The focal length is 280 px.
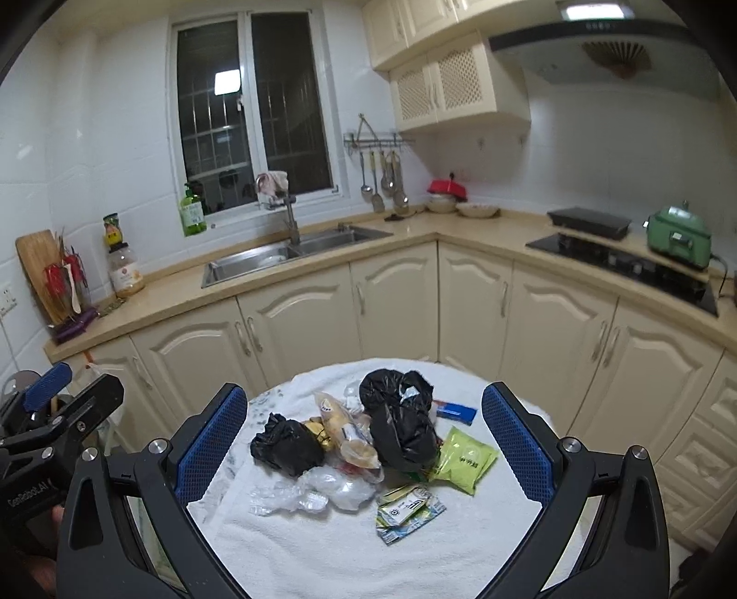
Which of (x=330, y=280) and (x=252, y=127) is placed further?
(x=252, y=127)

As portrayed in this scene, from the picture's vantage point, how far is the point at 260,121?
4.094ft

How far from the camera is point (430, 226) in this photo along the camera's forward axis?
1.225 m

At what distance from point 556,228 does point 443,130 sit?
3.281ft

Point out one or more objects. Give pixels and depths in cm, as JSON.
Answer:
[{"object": "green packet", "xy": [465, 461], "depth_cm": 28.9}]

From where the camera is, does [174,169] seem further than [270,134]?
No

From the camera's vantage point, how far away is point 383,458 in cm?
28.5

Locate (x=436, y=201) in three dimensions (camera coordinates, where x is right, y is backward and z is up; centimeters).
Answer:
(42.7, -151.7, 57.4)

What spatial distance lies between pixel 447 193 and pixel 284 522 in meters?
1.614

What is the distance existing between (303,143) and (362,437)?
5.018 feet

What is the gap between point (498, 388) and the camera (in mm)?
102

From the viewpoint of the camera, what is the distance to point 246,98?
115.7 centimetres

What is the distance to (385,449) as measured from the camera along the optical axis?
0.274m

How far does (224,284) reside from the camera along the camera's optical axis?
2.817ft

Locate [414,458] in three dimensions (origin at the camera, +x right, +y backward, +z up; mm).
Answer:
(55, -259, -162)

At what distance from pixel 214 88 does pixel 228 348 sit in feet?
4.538

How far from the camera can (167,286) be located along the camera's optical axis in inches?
37.97

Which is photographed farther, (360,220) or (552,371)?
(360,220)
